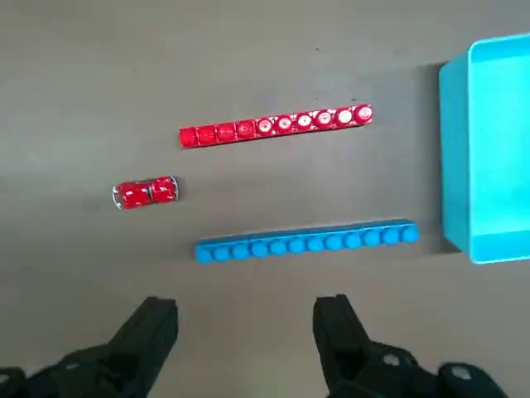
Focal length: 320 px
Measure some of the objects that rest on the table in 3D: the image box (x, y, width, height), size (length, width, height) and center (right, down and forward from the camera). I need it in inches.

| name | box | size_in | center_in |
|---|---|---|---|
| blue toy brick strip | [195, 220, 224, 44] | [14.6, 1.5, 2.3] | [2.7, 2.7, 21.9] |
| red toy car | [113, 176, 66, 33] | [4.8, 1.8, 1.4] | [-8.3, -0.5, 22.2] |

